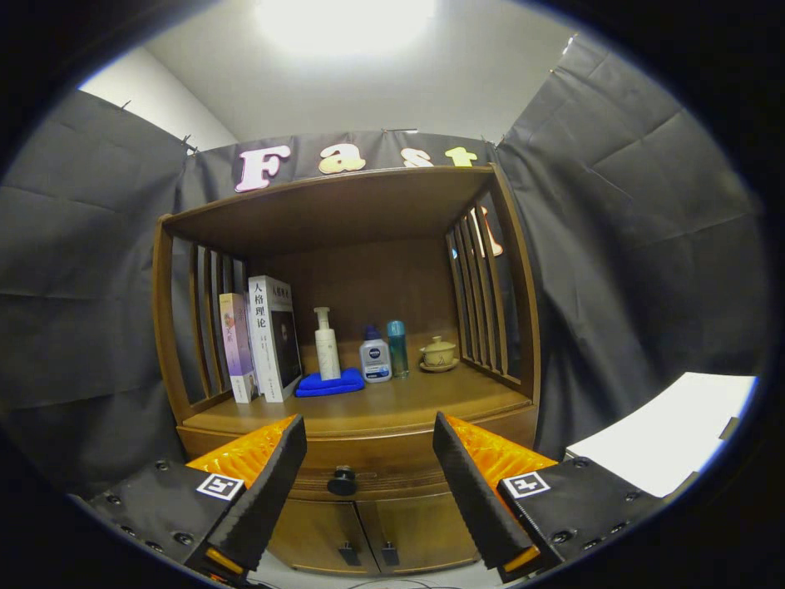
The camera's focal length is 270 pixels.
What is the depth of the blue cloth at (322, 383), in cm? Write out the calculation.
Actual size: about 12.5 cm
Opposite edges: (297, 387), (362, 378)
Size in pixels = sqrt((362 - 297)^2 + (387 - 378)^2) = 66 px
Distance from the camera = focal length * actual size / size in pixels = 270 * 12.5 / 66 = 51.1 cm
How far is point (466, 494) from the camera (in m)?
0.078
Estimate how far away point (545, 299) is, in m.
1.010
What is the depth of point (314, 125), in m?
2.186
